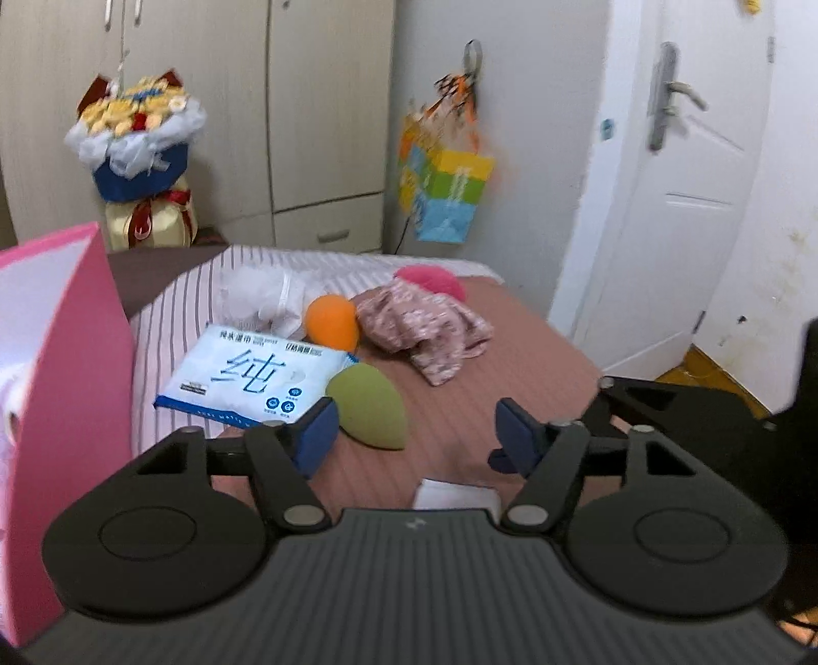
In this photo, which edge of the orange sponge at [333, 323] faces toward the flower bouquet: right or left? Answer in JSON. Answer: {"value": "left"}
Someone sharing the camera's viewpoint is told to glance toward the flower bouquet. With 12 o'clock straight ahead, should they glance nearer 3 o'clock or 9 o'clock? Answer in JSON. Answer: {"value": "9 o'clock"}
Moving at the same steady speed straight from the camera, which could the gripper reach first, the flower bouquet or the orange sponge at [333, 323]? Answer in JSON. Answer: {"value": "the orange sponge"}
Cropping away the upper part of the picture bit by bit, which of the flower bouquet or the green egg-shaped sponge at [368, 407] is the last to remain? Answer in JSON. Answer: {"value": "the green egg-shaped sponge"}
